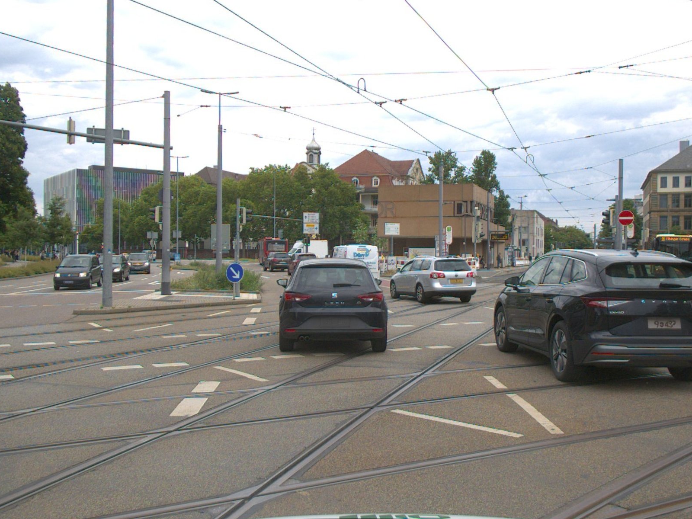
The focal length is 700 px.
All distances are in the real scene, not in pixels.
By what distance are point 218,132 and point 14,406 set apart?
1049 inches

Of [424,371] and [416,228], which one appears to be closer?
[424,371]

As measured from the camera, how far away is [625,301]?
305 inches

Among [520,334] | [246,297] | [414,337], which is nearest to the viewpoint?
[520,334]

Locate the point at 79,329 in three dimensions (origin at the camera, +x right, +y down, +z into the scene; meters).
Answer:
(-5.41, 1.35, 14.31)

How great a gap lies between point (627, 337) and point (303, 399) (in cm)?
357

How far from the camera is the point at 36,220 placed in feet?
180

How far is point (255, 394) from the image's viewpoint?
7.73m

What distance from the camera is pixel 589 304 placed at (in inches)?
320

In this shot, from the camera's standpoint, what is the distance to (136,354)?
1084 centimetres

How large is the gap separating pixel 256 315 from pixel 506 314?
7965 millimetres

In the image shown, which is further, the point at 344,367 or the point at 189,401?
the point at 344,367

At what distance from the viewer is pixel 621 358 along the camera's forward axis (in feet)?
25.2

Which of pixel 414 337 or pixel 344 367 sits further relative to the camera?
pixel 414 337

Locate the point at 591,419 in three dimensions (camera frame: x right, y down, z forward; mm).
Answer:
(2306, 1430, 6529)

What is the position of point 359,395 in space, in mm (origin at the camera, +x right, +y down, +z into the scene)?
(147, 1400, 7567)

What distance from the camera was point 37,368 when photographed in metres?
9.46

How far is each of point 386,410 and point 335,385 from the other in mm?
1379

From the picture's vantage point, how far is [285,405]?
7134 mm

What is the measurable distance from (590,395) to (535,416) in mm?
1330

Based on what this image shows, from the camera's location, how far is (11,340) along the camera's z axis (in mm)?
12427

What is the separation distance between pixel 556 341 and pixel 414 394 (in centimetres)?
246

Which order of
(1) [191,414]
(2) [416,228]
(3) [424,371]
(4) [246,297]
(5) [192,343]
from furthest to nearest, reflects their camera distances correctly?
(2) [416,228]
(4) [246,297]
(5) [192,343]
(3) [424,371]
(1) [191,414]
